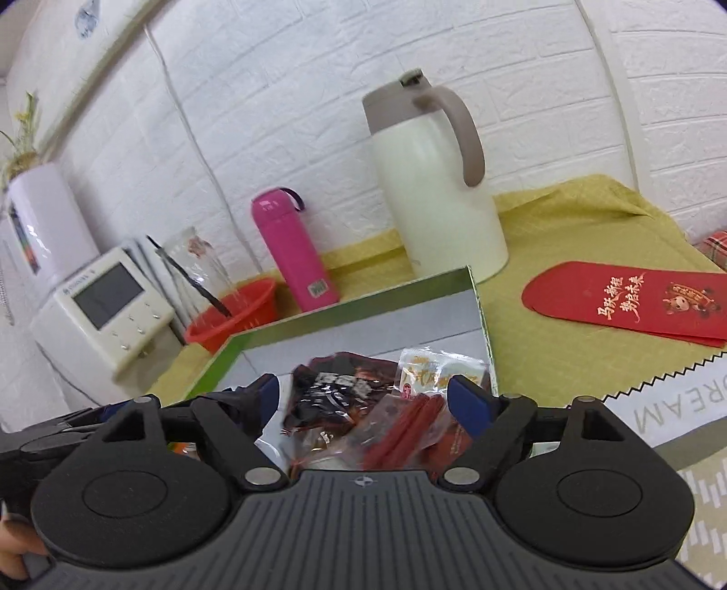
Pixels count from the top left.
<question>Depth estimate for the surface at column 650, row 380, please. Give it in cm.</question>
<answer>16.7 centimeters</answer>
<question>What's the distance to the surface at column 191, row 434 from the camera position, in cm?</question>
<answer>7.7 centimeters</answer>
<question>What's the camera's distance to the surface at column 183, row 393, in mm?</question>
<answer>460 millimeters</answer>
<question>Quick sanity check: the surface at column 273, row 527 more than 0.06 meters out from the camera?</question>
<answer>no</answer>
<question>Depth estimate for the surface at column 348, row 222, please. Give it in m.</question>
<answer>0.534 meters</answer>
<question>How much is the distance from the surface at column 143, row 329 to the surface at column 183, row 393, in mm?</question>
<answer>257 millimeters</answer>
